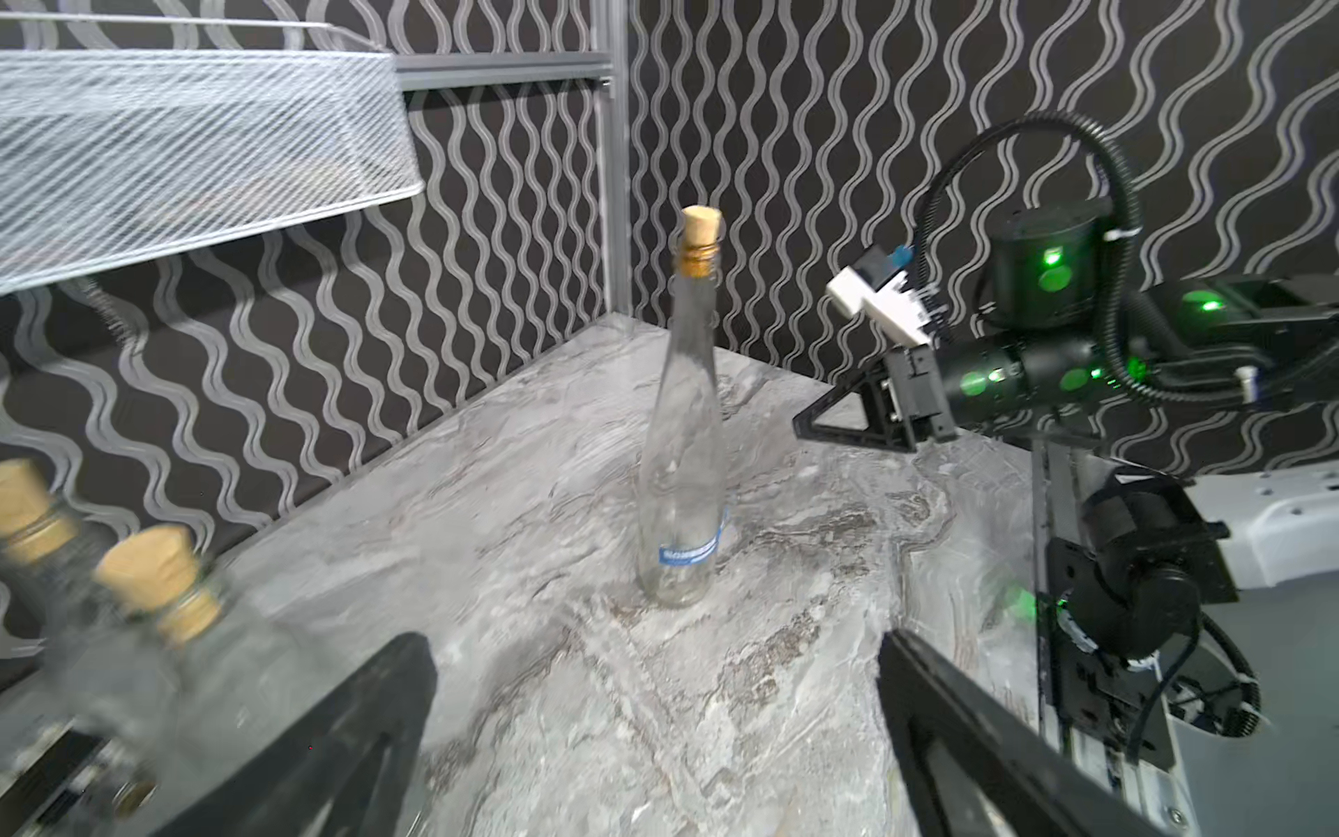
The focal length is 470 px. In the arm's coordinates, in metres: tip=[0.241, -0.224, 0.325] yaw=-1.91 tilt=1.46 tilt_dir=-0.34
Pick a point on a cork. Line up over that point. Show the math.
Cork: at (699, 216)
Going straight down, the gripper lands: below the picture
Gap right in the picture: about 0.024 m
Gap up in the picture: about 0.234 m
Picture right, in the arm's axes = (cos(yaw), sin(yaw)) = (cos(-1.91), sin(-1.91)) = (-0.333, -0.943)
Picture up, in the arm's axes = (-sin(yaw), cos(yaw)) = (0.943, -0.333)
Move = gap right * picture right + gap up * picture up = 0.024 * (-0.333, -0.943) + 0.234 * (0.943, -0.333) = (0.213, -0.101) m
New position = tip + move = (0.241, -0.224) + (0.213, -0.101) = (0.454, -0.325) m
Distance to move = sqrt(0.213^2 + (-0.101)^2) = 0.236 m
Lined up before the move (within 0.02 m)? 0.236 >= 0.02, so no
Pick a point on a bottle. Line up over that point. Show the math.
Bottle: at (681, 478)
Going straight down, the gripper lands: below the picture
Gap right in the picture: about 0.018 m
Gap up in the picture: about 0.224 m
Picture right, in the arm's axes = (cos(yaw), sin(yaw)) = (cos(-1.91), sin(-1.91)) = (-0.333, -0.943)
Picture up, in the arm's axes = (-sin(yaw), cos(yaw)) = (0.943, -0.333)
Move = gap right * picture right + gap up * picture up = 0.018 * (-0.333, -0.943) + 0.224 * (0.943, -0.333) = (0.205, -0.092) m
New position = tip + move = (0.241, -0.224) + (0.205, -0.092) = (0.446, -0.316) m
Distance to move = sqrt(0.205^2 + (-0.092)^2) = 0.225 m
Lined up before the move (within 0.02 m)? 0.225 >= 0.02, so no
